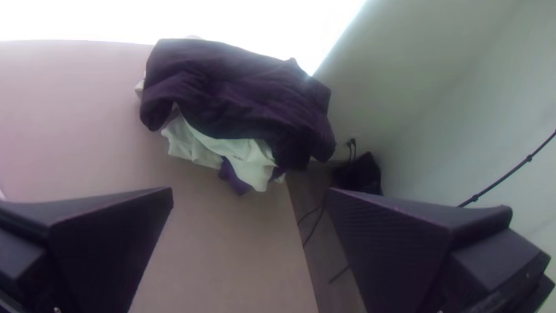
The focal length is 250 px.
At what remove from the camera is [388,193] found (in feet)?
5.339

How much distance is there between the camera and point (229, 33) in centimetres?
67.1

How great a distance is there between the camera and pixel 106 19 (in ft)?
1.642

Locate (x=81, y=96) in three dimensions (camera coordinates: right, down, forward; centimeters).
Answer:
(-35.0, -10.0, 33.6)

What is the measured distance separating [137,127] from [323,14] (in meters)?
0.623

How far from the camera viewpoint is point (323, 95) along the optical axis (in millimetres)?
391

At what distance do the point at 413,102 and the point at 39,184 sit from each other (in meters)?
1.499

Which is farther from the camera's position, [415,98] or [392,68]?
[415,98]

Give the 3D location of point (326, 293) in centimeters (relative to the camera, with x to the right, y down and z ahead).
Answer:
(29.5, 79.3, 126.9)

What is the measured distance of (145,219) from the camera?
0.260 ft

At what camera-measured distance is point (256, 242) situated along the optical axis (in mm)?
368

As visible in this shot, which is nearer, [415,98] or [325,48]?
[325,48]

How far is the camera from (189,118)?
1.083 ft

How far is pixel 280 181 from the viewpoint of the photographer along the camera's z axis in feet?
1.447

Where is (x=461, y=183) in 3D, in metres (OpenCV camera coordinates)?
(1.046, 0.179, 1.128)

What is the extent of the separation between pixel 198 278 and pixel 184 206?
4.27 inches

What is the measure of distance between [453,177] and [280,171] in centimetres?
128.1

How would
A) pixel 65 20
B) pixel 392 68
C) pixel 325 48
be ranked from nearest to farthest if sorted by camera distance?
pixel 65 20, pixel 325 48, pixel 392 68

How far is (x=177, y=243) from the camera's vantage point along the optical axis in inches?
12.28

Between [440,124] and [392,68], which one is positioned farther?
[440,124]

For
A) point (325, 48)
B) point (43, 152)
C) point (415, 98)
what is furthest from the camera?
point (415, 98)

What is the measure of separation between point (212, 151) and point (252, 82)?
0.117 metres

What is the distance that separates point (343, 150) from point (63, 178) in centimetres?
144.1
